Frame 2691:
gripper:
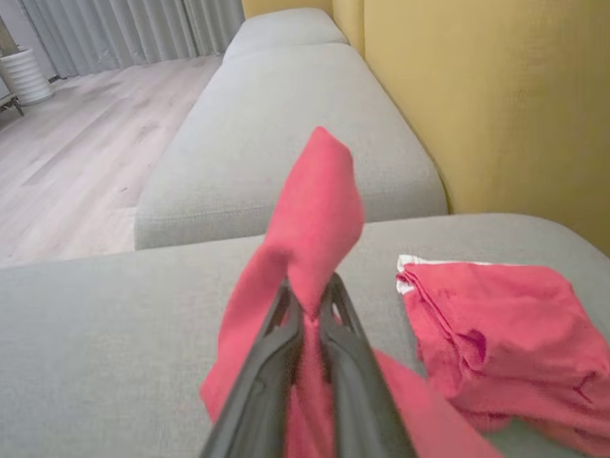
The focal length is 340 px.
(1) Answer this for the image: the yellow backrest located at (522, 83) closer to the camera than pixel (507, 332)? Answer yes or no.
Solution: No.
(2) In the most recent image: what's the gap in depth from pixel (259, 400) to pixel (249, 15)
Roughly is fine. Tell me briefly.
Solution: The gap is 2.43 m.
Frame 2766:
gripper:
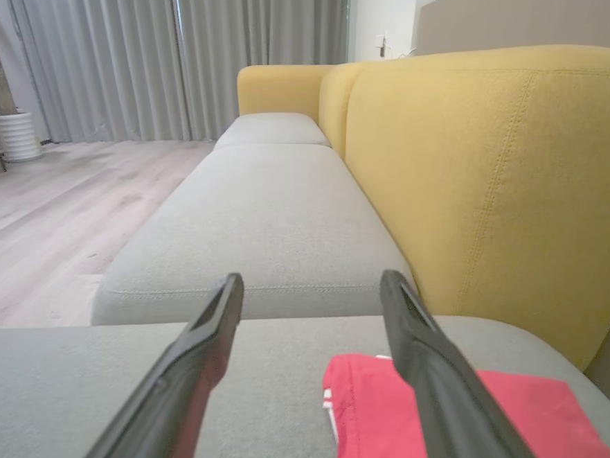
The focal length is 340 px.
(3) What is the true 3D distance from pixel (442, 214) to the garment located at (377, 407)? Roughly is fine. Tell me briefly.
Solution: Approximately 0.38 m.
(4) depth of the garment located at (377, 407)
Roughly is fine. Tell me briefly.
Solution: 0.23 m, roughly.
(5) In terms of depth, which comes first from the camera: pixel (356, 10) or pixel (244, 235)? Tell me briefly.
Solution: The closer one is pixel (244, 235).
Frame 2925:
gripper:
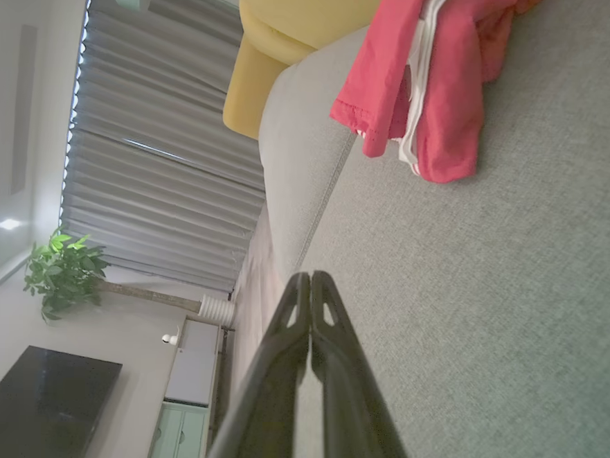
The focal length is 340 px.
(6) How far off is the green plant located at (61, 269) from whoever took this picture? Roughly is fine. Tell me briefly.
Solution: The depth is 3.11 m.
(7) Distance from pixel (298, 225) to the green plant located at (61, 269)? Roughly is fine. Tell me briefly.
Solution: Looks like 3.34 m.
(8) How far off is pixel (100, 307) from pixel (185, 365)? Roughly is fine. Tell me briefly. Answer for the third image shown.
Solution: Roughly 1.25 m in a straight line.
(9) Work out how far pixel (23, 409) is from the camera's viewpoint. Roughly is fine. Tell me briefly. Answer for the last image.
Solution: 2.10 m from the camera.
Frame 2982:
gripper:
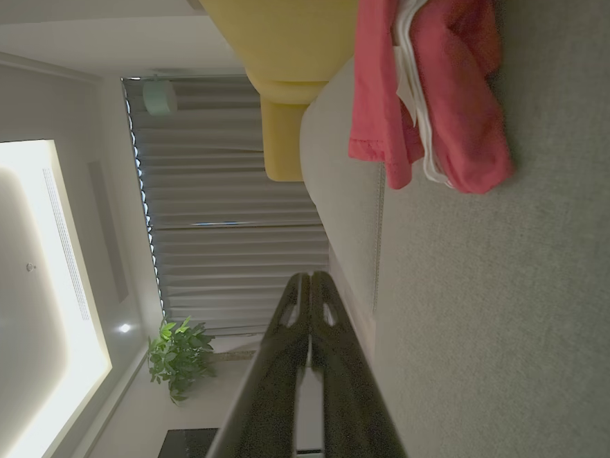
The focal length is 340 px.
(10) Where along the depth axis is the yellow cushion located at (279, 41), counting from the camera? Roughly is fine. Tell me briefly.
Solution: It's about 0.80 m away.
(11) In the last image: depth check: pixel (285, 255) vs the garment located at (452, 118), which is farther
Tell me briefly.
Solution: Pixel (285, 255) sits farther back.
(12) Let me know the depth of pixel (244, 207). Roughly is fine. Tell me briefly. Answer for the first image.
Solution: Somewhere near 0.57 m.
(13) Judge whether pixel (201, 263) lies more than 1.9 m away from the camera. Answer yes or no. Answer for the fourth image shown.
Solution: Yes.
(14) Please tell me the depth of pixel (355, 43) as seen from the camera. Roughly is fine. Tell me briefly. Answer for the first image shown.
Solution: Around 1.49 m.
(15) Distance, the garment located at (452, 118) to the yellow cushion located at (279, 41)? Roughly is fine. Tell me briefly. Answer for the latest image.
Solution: Best guess: 0.75 m.
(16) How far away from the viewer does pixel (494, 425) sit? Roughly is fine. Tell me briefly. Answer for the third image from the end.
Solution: Around 0.06 m.
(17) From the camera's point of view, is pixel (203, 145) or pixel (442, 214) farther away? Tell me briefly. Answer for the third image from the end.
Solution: The farther one is pixel (203, 145).
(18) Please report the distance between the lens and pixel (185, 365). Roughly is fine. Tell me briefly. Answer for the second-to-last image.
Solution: Looks like 2.66 m.
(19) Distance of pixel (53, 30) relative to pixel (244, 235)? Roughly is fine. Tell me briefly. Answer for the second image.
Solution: About 3.82 m apart.
